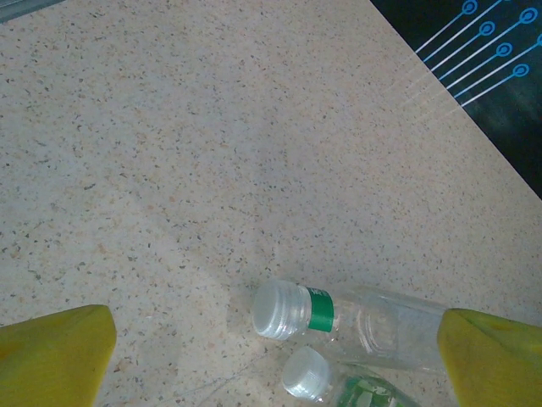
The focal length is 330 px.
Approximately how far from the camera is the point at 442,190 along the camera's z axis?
1.376ft

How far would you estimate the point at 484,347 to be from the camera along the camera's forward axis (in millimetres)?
74

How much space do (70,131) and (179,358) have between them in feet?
0.587

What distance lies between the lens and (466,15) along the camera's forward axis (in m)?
0.434

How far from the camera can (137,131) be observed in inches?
10.23

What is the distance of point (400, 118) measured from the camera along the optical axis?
1.393 feet

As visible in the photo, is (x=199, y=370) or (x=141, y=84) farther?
(x=141, y=84)

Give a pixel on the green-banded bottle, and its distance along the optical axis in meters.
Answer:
[339, 314], 0.236 meters

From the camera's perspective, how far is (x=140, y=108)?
267 mm

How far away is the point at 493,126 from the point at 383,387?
45.5 centimetres

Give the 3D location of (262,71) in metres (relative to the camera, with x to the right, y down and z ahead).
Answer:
(-0.008, -0.136, 0.340)

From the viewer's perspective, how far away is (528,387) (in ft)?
0.203

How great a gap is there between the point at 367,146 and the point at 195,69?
0.205 metres

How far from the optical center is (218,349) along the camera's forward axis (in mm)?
237

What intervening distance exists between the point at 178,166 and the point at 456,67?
17.38 inches

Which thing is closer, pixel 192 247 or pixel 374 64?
pixel 192 247

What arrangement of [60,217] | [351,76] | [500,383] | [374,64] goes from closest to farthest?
[500,383]
[60,217]
[351,76]
[374,64]

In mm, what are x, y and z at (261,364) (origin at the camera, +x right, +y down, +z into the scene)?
(-7, 121, 248)
